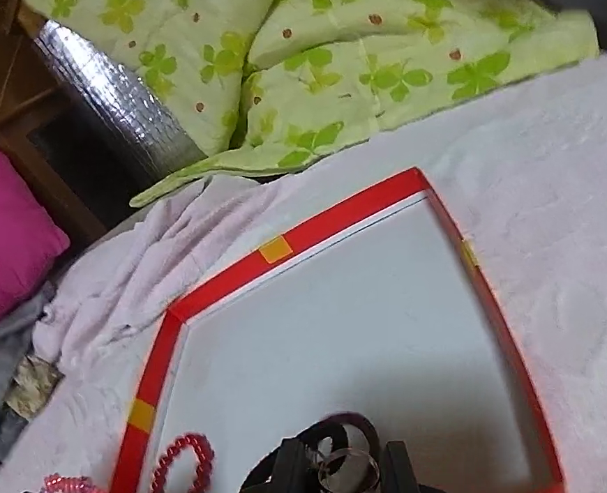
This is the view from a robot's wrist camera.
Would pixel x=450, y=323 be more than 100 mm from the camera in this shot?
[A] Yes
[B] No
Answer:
A
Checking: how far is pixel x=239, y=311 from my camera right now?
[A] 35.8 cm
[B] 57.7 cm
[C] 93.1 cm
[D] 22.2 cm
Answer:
A
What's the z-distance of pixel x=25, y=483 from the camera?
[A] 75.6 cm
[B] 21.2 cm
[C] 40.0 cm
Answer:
C
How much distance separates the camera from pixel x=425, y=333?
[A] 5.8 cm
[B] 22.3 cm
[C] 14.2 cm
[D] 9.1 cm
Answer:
B
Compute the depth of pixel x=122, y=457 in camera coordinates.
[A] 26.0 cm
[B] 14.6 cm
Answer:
A
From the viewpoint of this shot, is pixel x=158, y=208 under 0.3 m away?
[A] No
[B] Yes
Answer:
A
